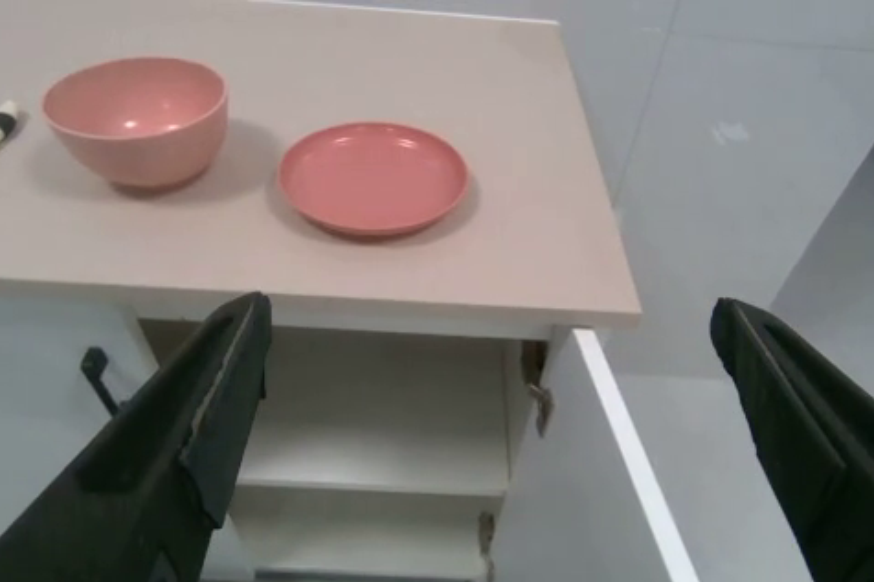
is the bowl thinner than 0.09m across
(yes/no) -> no
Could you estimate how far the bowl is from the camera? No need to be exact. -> Approximately 0.55m.
